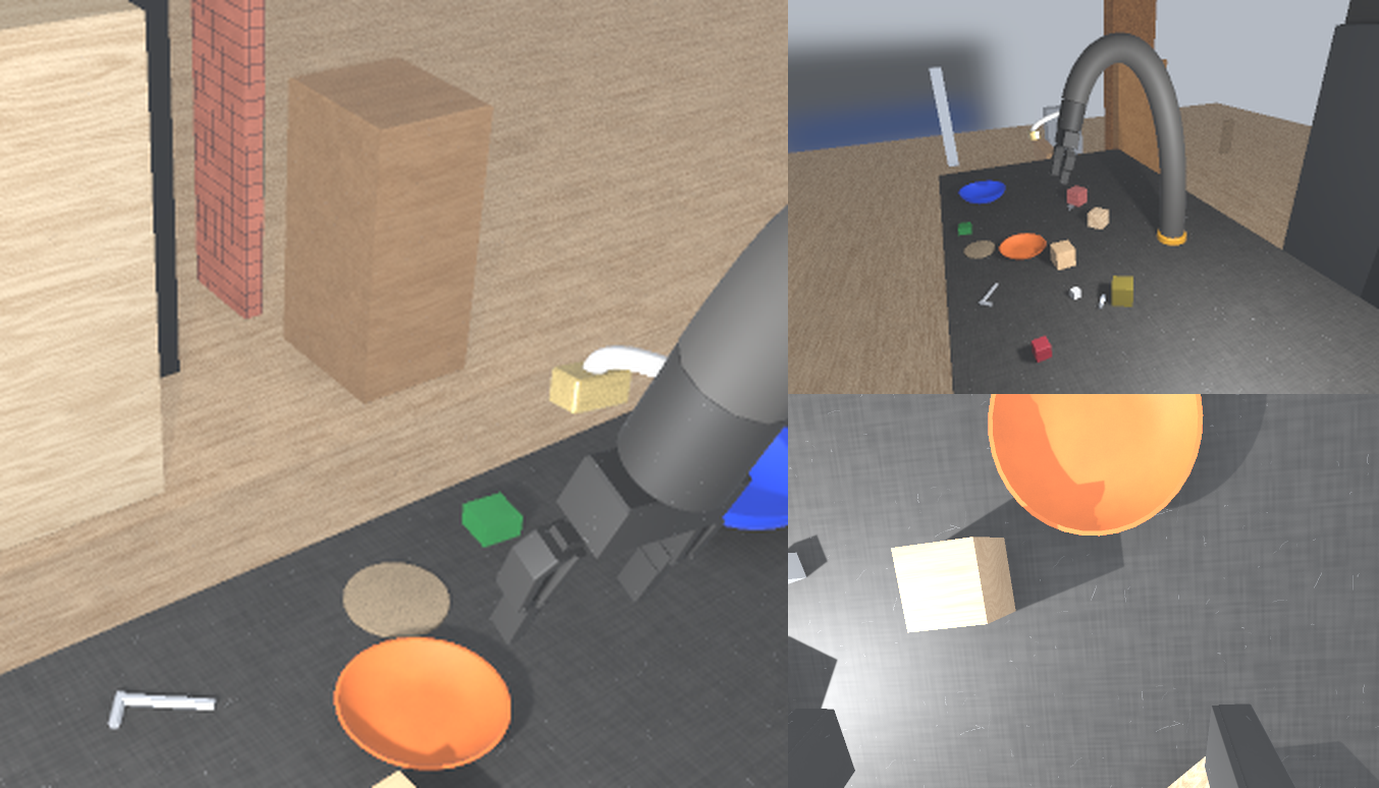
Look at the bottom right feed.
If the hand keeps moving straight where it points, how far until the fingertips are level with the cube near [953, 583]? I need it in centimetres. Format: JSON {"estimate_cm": 17.2}
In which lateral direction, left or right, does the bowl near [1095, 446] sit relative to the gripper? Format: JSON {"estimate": "right"}
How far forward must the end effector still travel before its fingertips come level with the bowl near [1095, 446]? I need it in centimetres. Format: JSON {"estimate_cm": 23.5}
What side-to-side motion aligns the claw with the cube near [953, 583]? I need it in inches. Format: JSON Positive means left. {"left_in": 3.0}
